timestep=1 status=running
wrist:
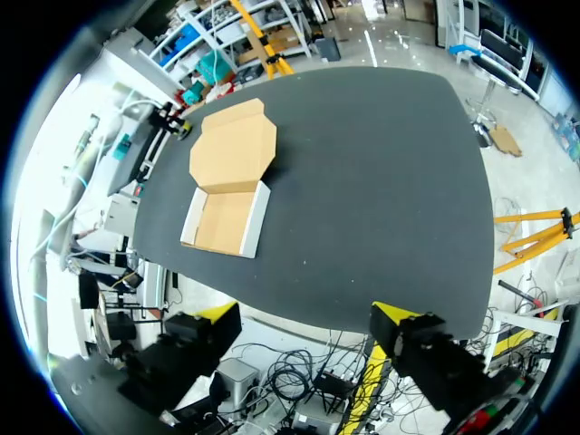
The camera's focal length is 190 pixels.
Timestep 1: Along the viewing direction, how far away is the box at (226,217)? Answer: The camera sees the box at (226,217) at a depth of 400 mm.
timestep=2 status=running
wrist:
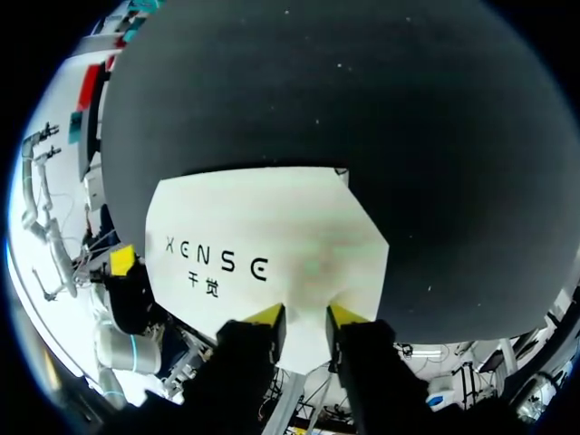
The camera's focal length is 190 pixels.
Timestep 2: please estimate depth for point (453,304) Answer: In camera coordinates, point (453,304) has a depth of 148 mm.
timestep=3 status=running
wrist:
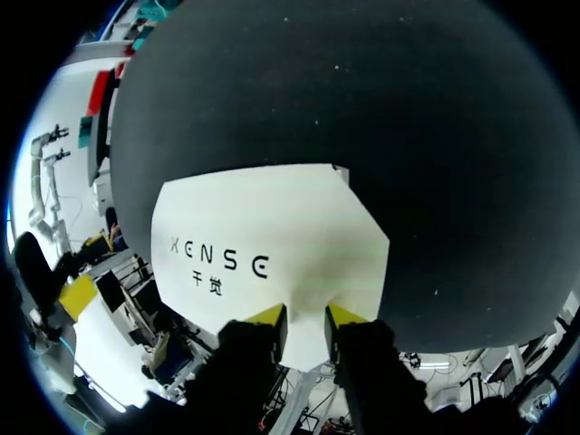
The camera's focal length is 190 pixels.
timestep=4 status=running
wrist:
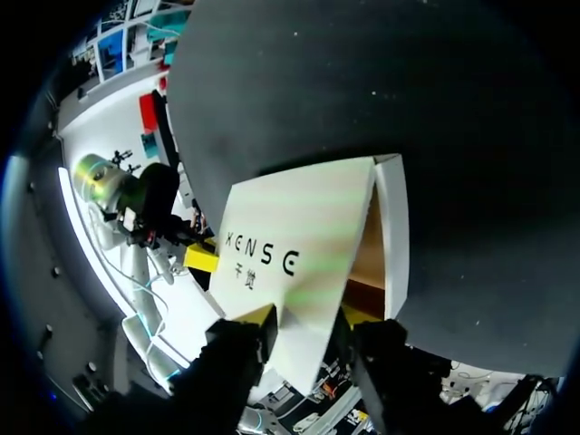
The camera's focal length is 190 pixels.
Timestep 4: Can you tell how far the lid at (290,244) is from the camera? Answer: The depth of the lid at (290,244) is 117 mm.
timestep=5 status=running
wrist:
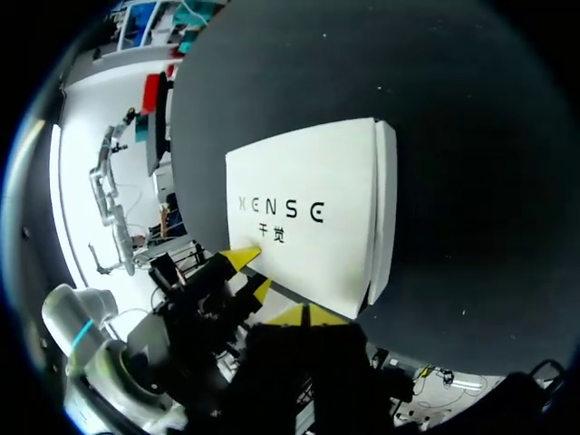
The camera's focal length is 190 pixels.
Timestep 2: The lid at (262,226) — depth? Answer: Looking through the camera, the lid at (262,226) is about 117 mm away.
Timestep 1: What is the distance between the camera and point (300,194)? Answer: Relative to the camera, point (300,194) sits at a depth of 354 mm.
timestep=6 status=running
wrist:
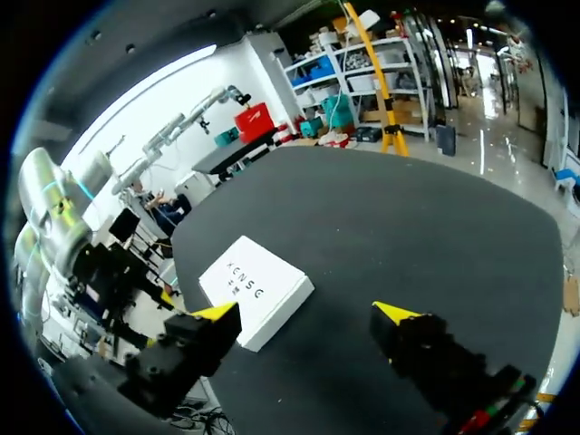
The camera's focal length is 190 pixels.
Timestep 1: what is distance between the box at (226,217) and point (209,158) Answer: The distance from the box at (226,217) to point (209,158) is 147 mm.
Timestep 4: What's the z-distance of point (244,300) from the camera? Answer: The camera sees point (244,300) at a depth of 147 mm.
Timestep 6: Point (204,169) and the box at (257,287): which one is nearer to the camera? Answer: Of point (204,169) and the box at (257,287), the one in front from the camera's view is the box at (257,287).
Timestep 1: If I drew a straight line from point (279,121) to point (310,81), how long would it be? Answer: The direct distance between point (279,121) and point (310,81) works out to 192 mm.
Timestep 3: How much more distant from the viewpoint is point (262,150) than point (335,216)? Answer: The distance from the camera to point (262,150) exceeds that to point (335,216) by 54 mm.
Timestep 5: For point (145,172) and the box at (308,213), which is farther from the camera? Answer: Of point (145,172) and the box at (308,213), the more remote from the camera is point (145,172).
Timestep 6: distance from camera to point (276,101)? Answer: The distance between the camera and point (276,101) comes out to 2976 mm.
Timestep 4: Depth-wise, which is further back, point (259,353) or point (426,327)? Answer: As for point (259,353) and point (426,327), the farther away is point (426,327).
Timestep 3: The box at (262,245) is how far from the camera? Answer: The box at (262,245) sits 120 mm from the camera.
